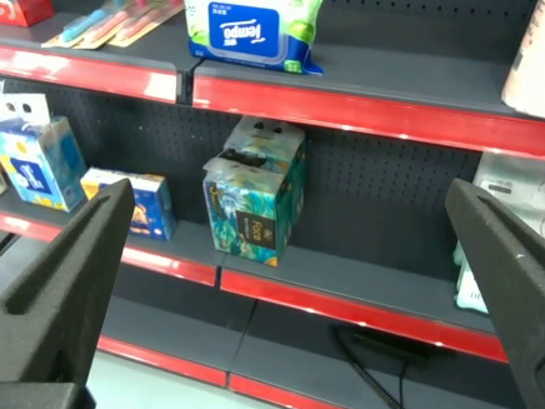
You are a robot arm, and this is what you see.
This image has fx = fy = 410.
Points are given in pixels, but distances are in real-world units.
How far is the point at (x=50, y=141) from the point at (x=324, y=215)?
21.6 inches.
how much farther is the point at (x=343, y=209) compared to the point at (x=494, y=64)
13.3 inches.
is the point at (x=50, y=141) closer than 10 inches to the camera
No.
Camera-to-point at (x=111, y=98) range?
36.1 inches.
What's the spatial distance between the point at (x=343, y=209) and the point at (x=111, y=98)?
22.5 inches.
